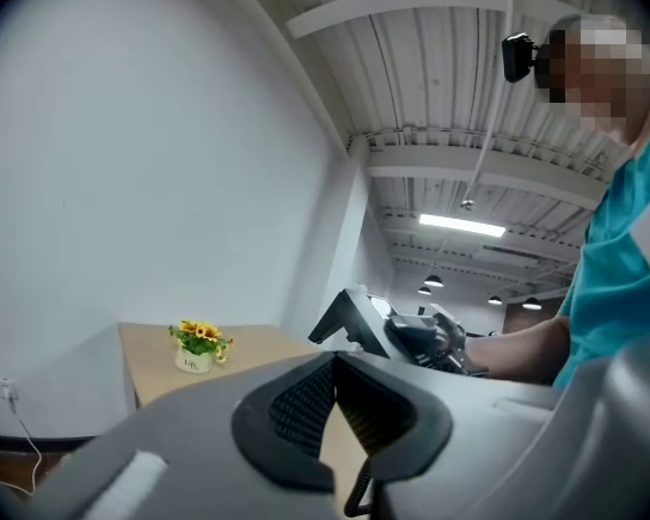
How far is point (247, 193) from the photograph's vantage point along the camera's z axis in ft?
3.090

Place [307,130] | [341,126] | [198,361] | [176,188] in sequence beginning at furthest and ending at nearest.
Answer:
[341,126] > [307,130] > [176,188] > [198,361]

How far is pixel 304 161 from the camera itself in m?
1.296

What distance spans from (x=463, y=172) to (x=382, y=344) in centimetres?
189.1

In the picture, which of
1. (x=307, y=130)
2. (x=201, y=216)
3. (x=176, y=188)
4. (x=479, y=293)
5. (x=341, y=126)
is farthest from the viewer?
(x=479, y=293)

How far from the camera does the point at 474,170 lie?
123.1cm

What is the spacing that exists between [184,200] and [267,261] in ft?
2.005

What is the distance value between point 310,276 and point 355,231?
675 millimetres

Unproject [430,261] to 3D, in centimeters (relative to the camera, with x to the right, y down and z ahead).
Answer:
(244.1, 1.6, 382.4)

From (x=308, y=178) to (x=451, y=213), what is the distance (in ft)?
8.049

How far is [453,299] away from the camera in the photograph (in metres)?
3.849

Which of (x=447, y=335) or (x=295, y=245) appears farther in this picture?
(x=295, y=245)

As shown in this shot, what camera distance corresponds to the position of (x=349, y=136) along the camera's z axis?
67.46 inches

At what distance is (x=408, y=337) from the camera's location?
0.213 m

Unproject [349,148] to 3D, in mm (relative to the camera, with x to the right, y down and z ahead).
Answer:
(254, -1177, 1738)

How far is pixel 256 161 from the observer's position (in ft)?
3.080

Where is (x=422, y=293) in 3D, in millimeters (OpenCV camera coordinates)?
(2441, 831, 4158)

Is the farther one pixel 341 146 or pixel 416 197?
pixel 416 197

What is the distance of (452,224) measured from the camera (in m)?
1.867

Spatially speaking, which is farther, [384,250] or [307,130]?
[384,250]

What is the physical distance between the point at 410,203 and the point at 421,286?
2.441 metres

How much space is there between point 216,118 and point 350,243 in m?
1.411

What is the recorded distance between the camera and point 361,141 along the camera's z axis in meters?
1.692
